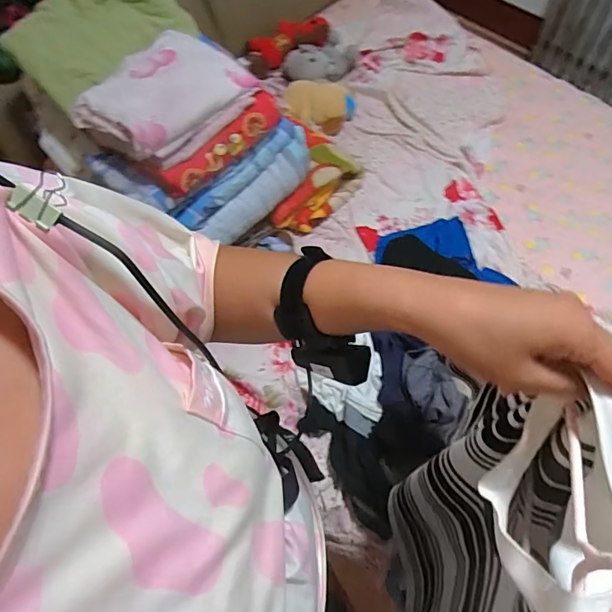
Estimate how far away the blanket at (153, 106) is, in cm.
106.9
